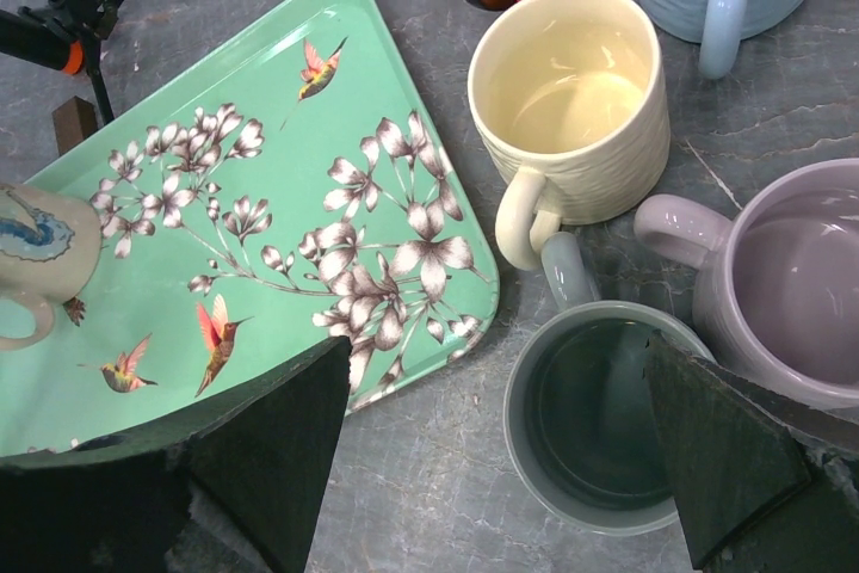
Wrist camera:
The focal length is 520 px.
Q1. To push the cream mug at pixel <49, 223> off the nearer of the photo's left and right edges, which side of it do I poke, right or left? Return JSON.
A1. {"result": "right"}

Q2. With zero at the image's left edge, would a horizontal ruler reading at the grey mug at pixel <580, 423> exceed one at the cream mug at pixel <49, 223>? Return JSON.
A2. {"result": "yes"}

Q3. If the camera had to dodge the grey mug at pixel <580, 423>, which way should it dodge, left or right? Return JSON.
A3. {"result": "left"}

